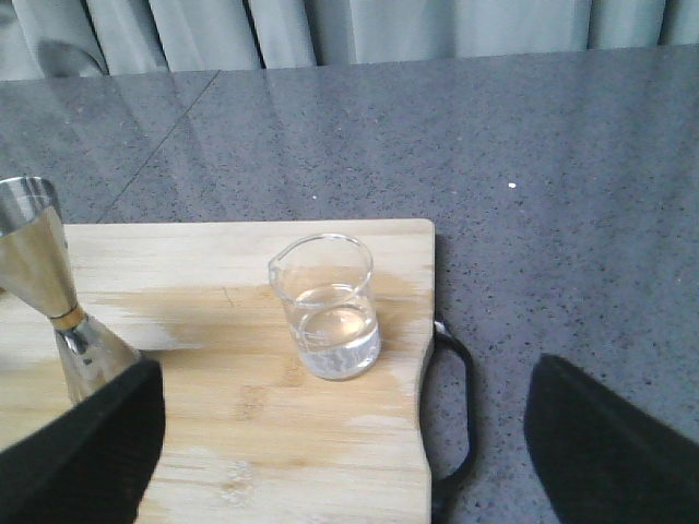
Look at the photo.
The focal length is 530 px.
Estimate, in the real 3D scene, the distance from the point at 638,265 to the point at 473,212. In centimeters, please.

roughly 11.2 cm

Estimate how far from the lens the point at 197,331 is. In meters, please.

0.310 m, roughly.

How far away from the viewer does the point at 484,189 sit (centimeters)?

Looks like 40.8 cm.

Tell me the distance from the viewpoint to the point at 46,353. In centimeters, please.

It's roughly 30.8 cm from the lens.

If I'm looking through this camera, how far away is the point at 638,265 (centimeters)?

I'd estimate 32.9 cm.

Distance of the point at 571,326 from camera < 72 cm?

yes

